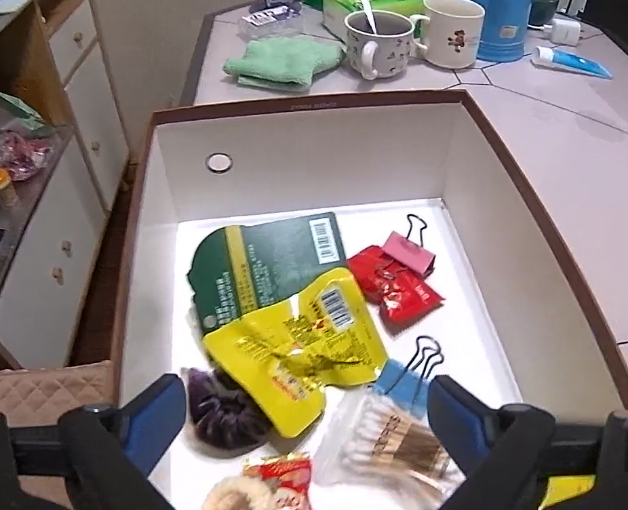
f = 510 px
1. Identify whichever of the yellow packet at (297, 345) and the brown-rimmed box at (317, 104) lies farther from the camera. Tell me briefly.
The farther one is the brown-rimmed box.
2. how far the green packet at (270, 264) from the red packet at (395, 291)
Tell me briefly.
9.3 cm or so.
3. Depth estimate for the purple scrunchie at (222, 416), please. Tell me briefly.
Maybe 28.9 cm.
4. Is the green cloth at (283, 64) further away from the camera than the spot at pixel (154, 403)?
yes
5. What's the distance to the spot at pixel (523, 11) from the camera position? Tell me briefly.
The spot at pixel (523, 11) sits about 60.5 cm away.
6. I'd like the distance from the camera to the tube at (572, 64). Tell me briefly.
It's roughly 63.8 cm from the lens.
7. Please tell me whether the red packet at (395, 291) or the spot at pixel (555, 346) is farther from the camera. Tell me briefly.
The red packet at (395, 291) sits farther back.
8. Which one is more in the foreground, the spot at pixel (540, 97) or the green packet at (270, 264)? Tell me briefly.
The closer one is the green packet at (270, 264).
